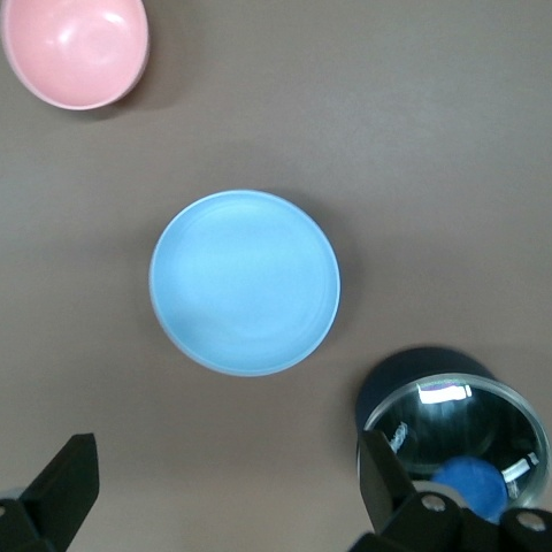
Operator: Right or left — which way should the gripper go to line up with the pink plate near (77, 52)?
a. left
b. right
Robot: a
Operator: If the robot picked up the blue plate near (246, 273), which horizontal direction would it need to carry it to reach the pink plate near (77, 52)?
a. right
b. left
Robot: b
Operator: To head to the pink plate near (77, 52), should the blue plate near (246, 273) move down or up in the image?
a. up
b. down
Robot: a
